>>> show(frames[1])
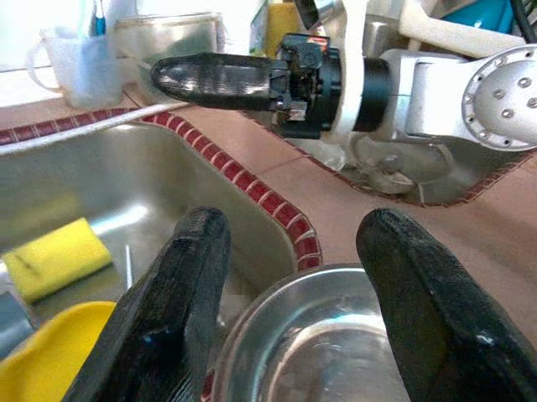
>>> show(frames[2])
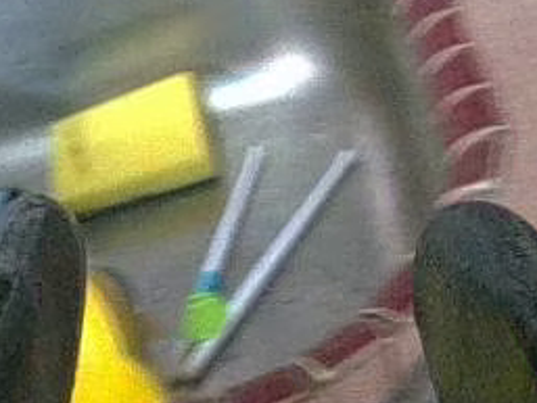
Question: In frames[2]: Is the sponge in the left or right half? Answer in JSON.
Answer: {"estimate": "left"}

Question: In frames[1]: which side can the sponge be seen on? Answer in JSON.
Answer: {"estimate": "left"}

